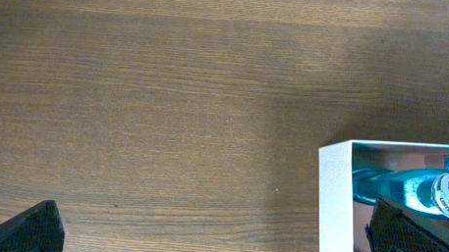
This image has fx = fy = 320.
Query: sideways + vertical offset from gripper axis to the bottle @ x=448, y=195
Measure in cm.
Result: You'd move 16.3 cm right and 8.5 cm down.
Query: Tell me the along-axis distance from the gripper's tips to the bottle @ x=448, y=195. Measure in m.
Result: Approximately 0.102 m.
